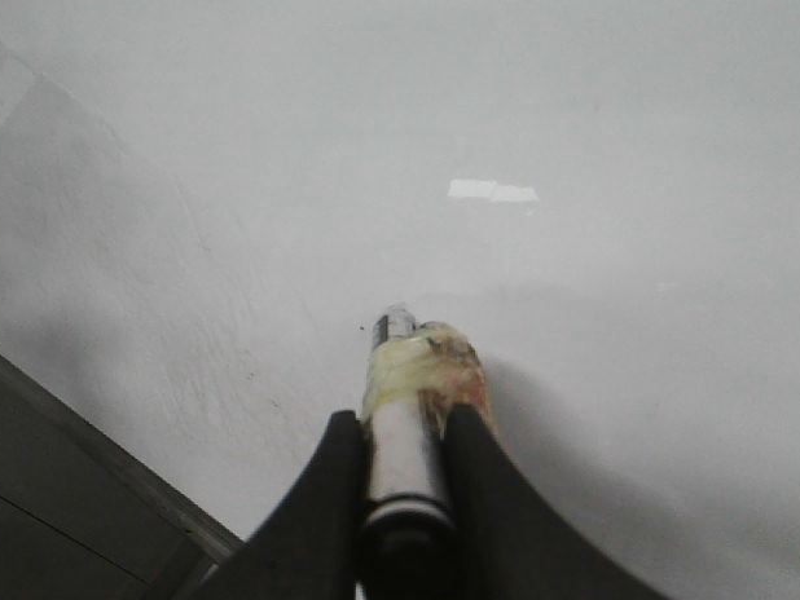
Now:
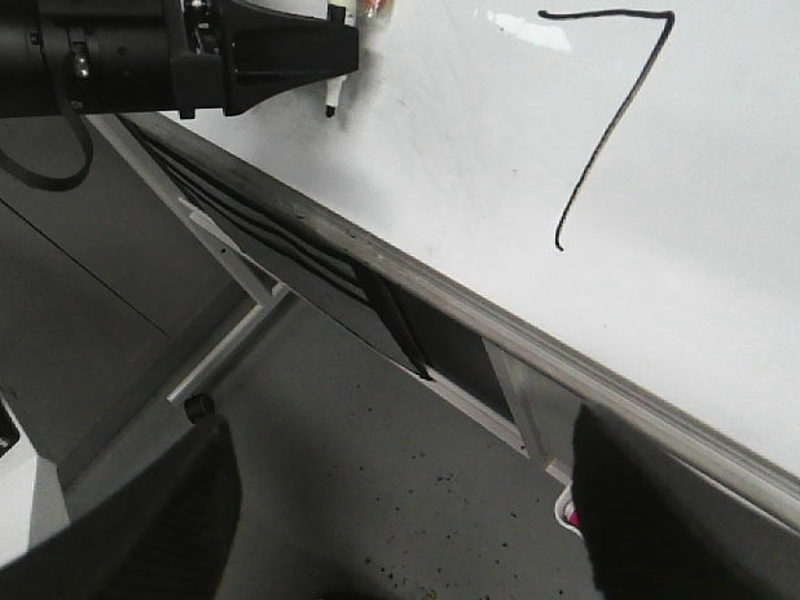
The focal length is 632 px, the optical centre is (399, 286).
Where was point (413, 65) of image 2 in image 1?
[279, 355]
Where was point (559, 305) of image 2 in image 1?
out of view
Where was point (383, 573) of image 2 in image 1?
out of view
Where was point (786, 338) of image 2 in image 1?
out of view
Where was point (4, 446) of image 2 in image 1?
out of view
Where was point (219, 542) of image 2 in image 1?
on the gripper
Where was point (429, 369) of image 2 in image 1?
out of view
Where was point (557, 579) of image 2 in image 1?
out of view
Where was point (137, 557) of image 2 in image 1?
on the gripper
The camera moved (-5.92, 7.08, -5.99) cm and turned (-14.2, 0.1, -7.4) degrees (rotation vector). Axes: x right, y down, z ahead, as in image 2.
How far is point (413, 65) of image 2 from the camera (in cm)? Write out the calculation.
Match in image 1: (279, 355)
Lens distortion: small
Without the rotation = (279, 355) rotated by (14.2, -0.1, 7.4) degrees = (279, 182)
Shift in x = 279 - 413 = -134 px
Pixels from centre = 279 - 399 = -120 px
Depth = (focal length * move right - pixels from centre * move ahead) / shift = (632 * (-5.92) - (-120) * (-5.99)) / (-134) = (-3741.44 - 718.8) / (-134) = -4460.24 / (-134) = 33.3 cm
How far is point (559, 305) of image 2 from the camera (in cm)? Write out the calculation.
Match in image 1: out of view, so can't triangulate
Depth: about 30.3 cm
